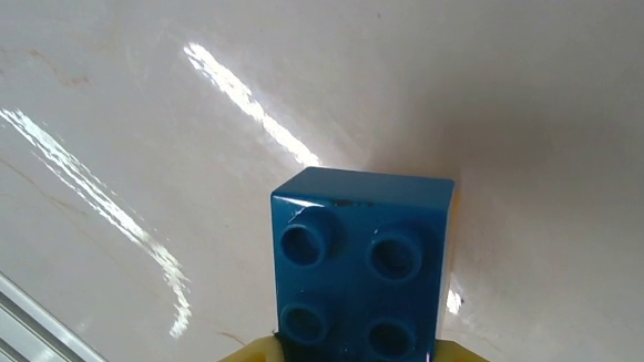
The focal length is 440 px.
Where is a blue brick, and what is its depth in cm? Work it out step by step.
Position in the image: (360, 237)
Opposite edges: (278, 315), (436, 330)
Apparent size = sqrt((436 - 278)**2 + (330 - 315)**2) = 159 px
Real size ~ 2.8 cm
Depth = focal length * real size / apparent size = 440 * 2.8 / 159 = 7.7 cm
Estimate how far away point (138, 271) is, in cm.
17.5
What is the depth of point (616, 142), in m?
0.115
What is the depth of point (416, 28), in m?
0.115
